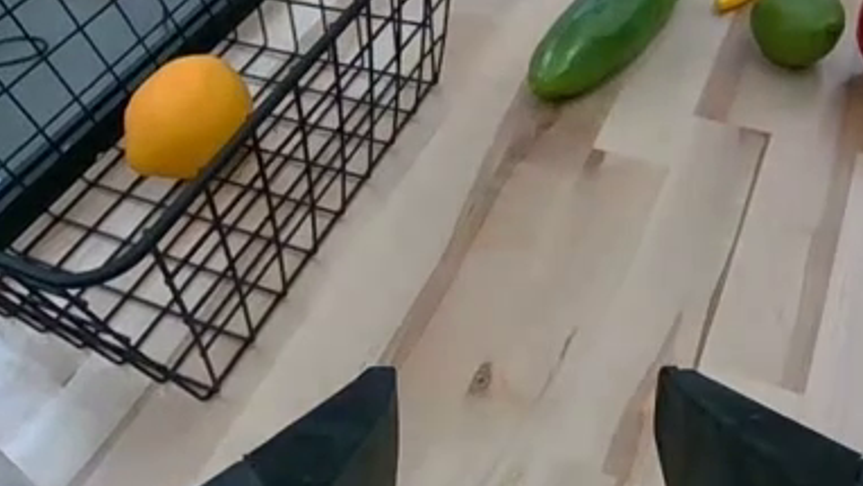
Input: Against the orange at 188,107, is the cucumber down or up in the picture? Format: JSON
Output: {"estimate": "up"}
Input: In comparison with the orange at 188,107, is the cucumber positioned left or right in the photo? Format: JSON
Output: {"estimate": "right"}
